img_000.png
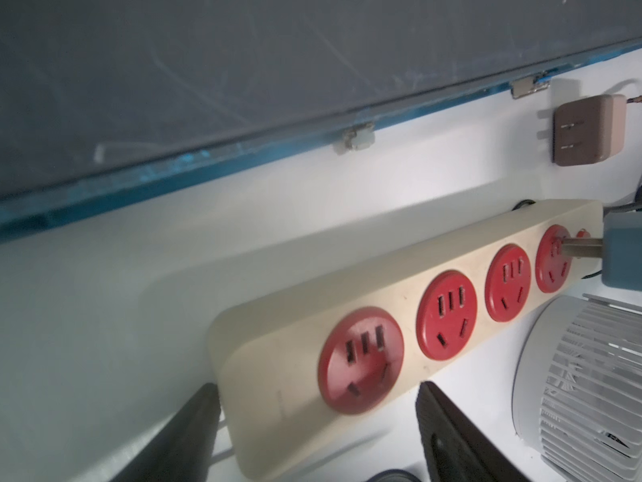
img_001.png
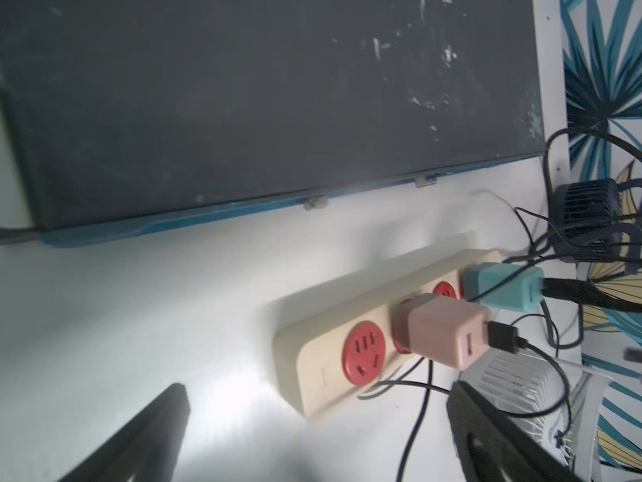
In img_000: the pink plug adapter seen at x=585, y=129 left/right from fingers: right by 18.3 cm
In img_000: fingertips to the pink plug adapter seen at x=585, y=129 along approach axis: 13.3 cm
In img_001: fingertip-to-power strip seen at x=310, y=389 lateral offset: left by 0.4 cm
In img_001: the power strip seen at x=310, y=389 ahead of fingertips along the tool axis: 3.6 cm
